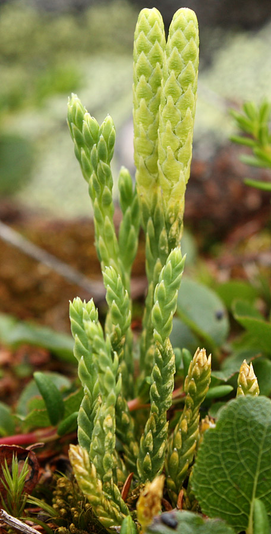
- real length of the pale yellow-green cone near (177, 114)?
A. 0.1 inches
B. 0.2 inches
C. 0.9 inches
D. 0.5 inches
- C.
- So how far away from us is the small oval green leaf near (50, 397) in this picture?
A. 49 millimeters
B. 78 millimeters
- B.
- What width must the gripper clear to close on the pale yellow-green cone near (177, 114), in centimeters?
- 0.3 centimeters
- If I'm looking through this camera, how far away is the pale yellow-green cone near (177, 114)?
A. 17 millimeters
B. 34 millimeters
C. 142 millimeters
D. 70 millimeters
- D.
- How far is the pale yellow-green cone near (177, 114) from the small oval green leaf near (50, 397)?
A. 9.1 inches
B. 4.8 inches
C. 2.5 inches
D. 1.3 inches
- D.
